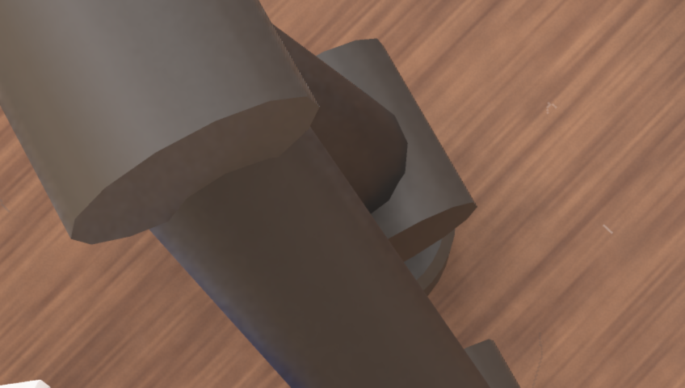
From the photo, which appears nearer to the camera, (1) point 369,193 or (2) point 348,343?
(2) point 348,343

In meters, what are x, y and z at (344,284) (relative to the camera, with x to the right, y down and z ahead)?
(0.000, 0.021, 0.435)

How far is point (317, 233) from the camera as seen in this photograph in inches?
16.47

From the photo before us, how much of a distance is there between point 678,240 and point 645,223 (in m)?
0.014

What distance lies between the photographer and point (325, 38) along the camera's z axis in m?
0.713

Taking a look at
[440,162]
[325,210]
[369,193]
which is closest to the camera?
[325,210]

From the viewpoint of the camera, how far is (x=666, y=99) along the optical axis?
0.707m

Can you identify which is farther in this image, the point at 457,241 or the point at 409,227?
the point at 457,241

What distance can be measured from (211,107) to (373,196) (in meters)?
0.199

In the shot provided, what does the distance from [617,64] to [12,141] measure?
0.237m

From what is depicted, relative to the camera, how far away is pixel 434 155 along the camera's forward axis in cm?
57.6

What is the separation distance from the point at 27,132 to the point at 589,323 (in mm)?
365

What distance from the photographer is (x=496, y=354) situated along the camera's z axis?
0.559m

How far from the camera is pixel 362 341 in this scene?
1.482 ft

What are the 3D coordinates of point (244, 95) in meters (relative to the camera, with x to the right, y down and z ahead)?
(-0.019, -0.019, 0.352)

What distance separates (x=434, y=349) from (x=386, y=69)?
130mm

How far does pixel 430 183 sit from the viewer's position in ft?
1.861

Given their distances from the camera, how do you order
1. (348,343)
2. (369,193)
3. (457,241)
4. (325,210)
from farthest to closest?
1. (457,241)
2. (369,193)
3. (348,343)
4. (325,210)

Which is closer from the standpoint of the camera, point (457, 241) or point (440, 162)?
point (440, 162)

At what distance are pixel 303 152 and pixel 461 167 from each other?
0.983 ft

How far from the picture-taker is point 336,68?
1.875 feet

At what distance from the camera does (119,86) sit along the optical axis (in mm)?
348

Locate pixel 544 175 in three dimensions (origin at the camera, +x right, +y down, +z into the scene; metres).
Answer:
(0.077, -0.007, 0.701)
